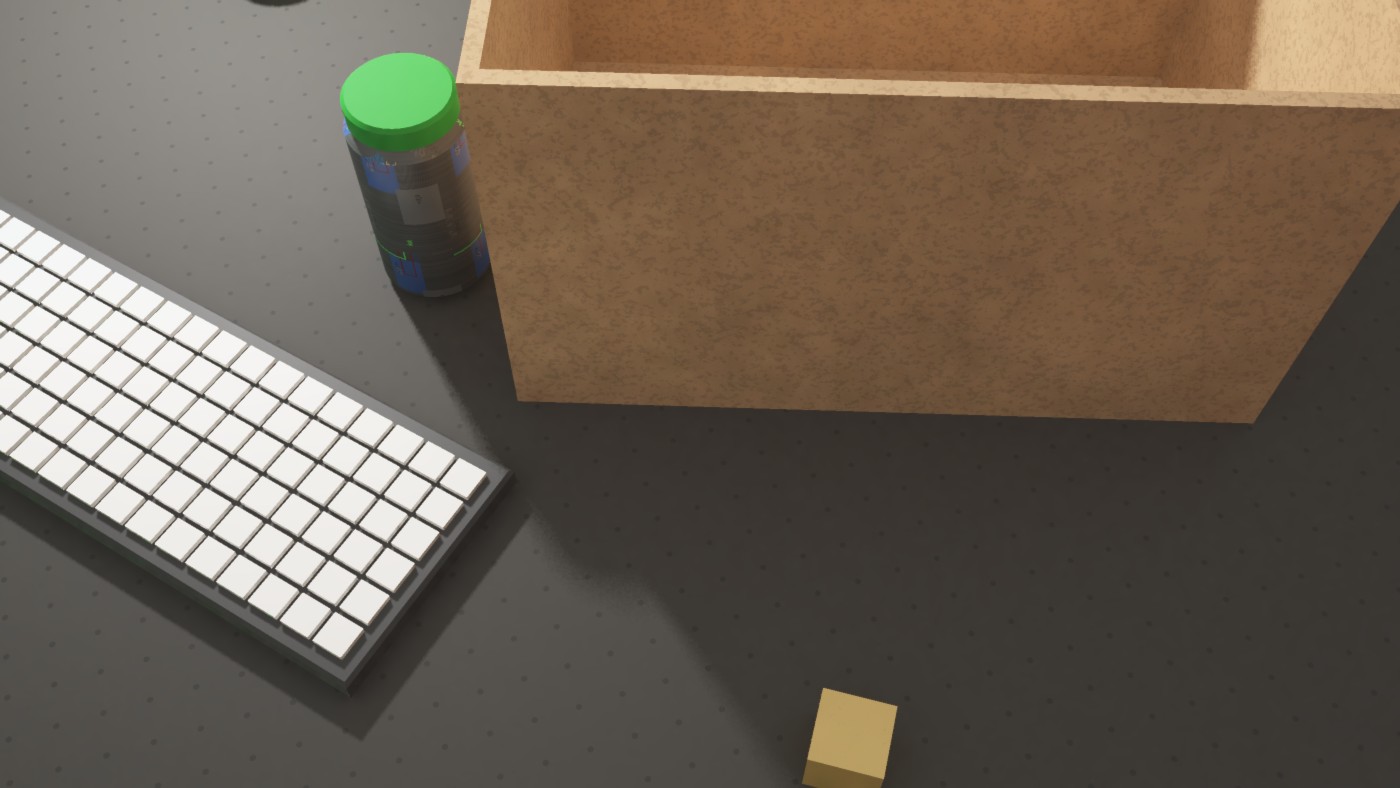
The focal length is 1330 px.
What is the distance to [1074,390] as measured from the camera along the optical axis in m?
0.664

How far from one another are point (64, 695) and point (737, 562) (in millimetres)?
312

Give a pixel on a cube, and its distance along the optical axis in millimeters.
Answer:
(849, 742), 556 millimeters

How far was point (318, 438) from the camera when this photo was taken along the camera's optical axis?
65.5cm

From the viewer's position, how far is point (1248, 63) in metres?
0.684

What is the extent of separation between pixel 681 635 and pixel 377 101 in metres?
0.290

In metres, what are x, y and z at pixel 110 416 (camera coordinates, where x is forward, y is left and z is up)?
(0.661, 0.294, -0.011)

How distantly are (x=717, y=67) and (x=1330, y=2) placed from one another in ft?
1.172

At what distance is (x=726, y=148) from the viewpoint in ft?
1.739

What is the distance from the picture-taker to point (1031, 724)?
1.948 ft

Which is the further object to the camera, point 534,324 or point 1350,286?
point 1350,286

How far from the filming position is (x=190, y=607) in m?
0.623

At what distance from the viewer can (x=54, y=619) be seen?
619 millimetres

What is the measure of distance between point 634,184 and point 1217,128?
231 mm

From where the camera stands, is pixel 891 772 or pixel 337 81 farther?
pixel 337 81

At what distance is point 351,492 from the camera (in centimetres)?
63.8

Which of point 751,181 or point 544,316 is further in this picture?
point 544,316

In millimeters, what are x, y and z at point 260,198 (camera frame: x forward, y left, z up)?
(765, 254, 113)
